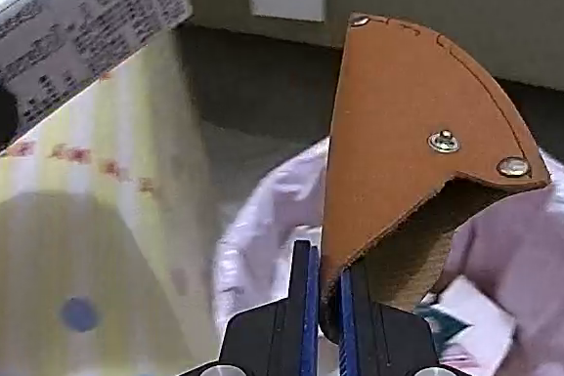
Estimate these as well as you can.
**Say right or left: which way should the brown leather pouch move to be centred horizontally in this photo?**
left

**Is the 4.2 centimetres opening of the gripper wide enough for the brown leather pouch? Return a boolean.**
False

